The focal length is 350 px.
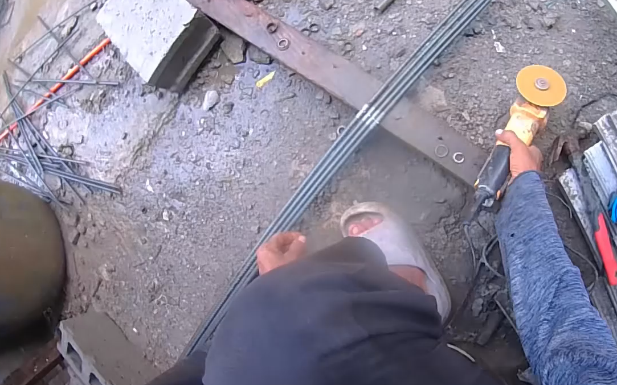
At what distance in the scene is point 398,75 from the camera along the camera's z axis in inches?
24.73

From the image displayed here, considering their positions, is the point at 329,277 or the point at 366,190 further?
the point at 366,190

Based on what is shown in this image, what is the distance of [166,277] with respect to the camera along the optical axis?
835 mm

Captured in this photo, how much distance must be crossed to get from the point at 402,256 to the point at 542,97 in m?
0.394

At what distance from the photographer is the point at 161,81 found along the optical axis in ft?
2.529

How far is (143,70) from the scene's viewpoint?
2.249 ft

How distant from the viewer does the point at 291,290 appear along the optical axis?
0.621 ft

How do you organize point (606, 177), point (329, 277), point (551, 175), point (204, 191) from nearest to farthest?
point (329, 277) < point (606, 177) < point (551, 175) < point (204, 191)

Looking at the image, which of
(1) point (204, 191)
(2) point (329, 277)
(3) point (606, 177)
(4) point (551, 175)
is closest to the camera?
(2) point (329, 277)

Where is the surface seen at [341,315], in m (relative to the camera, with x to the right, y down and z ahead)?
(0.016, 0.064, 0.176)

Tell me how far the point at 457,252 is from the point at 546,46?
0.512 m

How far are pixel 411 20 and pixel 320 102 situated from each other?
0.273m

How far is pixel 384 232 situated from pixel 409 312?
434 millimetres

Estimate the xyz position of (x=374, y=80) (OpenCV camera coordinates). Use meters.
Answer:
(0.121, -0.217, 0.645)

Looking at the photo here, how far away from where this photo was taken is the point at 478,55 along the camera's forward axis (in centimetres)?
64.5

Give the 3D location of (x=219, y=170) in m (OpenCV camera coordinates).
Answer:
(-0.210, -0.052, 0.806)

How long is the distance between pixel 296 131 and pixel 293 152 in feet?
0.149

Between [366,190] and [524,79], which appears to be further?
[366,190]

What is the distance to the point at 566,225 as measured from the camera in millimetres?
583

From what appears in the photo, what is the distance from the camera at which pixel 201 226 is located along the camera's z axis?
0.816m

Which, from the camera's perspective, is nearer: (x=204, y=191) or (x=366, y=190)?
(x=366, y=190)

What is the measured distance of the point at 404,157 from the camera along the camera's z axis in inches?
26.39

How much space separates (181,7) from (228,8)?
4.64 inches
